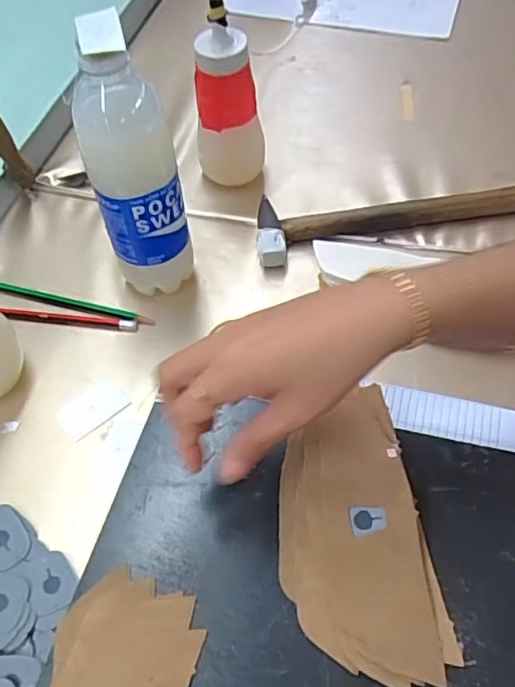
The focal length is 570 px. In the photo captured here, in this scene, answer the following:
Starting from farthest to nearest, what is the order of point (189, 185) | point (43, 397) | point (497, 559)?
1. point (189, 185)
2. point (43, 397)
3. point (497, 559)

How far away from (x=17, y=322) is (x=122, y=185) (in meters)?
0.162

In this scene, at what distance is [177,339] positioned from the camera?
484 millimetres

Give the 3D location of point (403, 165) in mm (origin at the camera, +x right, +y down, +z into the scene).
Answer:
(143, -169, 592)

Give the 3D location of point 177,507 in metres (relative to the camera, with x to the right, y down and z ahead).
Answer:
(-0.053, 0.110, 0.367)

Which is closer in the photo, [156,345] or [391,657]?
[391,657]

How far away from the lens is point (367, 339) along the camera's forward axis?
0.948ft

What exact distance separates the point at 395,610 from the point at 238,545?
102 millimetres

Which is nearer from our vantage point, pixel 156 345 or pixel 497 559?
pixel 497 559

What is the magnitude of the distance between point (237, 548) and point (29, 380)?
0.759ft

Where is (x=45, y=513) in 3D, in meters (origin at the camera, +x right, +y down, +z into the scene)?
(-0.151, 0.123, 0.394)

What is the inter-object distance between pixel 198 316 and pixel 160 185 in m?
0.111

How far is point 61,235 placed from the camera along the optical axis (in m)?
0.564

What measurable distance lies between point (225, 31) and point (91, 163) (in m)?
0.185

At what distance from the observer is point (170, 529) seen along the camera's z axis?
0.358 m

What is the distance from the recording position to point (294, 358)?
283 millimetres

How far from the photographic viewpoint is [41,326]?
1.626 ft

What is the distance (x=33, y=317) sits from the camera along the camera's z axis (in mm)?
497

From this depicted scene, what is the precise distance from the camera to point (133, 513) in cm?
36.7

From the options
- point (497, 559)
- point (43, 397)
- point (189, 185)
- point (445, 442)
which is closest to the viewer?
point (497, 559)

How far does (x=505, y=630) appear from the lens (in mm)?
314

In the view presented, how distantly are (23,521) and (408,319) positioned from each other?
0.290 meters
